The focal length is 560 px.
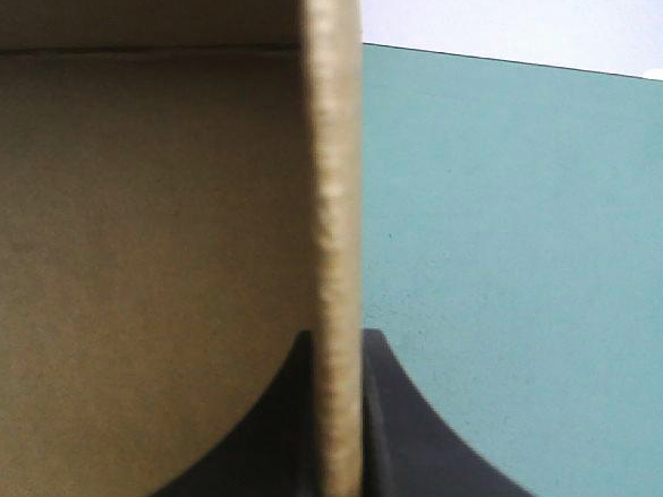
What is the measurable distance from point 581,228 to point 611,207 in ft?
0.118

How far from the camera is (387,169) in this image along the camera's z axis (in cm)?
52.5

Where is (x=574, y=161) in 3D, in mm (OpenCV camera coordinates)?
(228, -82, 525)

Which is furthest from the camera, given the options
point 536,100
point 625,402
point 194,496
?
point 536,100

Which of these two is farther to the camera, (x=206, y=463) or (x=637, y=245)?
(x=637, y=245)

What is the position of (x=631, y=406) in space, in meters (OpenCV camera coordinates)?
(0.232, 0.122, 0.442)

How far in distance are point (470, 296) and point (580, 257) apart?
10.4 cm

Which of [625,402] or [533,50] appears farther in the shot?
[533,50]

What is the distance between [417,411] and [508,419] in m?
0.387

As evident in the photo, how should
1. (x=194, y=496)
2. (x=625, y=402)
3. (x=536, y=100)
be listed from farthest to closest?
(x=536, y=100) → (x=625, y=402) → (x=194, y=496)

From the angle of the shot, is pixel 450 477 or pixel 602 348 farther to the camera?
pixel 602 348

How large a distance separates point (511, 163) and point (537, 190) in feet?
0.116

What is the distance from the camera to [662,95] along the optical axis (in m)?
0.551

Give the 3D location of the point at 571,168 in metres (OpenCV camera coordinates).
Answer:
(0.224, -0.075, 0.522)

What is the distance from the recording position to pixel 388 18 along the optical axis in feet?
1.944

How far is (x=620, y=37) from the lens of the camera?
1.889 feet

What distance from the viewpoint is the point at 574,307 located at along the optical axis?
47.2cm

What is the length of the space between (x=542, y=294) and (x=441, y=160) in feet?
0.500

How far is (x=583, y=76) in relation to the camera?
562 millimetres

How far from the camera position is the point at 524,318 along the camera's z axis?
46.9 cm

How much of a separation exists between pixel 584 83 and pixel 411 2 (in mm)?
199

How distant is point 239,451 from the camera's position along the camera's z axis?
76 millimetres

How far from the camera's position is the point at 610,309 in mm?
471
